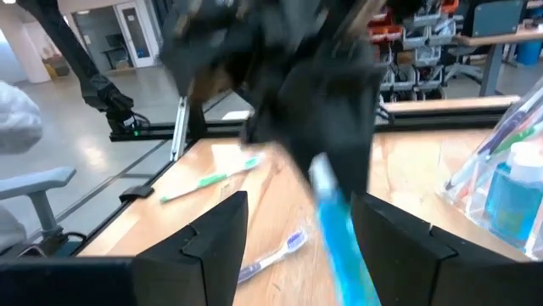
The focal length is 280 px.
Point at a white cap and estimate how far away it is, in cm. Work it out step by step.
Position in the image: (527, 167)
Opposite edges: (526, 152), (526, 182)
Apparent size = 182 - 152 = 30 px
Physical size ≈ 2.9 cm
Depth = focal length * physical size / apparent size = 280 * 2.9 / 30 = 27.1 cm
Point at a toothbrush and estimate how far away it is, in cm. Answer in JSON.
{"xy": [297, 239], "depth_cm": 32.9}
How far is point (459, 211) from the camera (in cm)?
34.4
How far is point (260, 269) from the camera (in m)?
0.309
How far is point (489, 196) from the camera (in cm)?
30.4
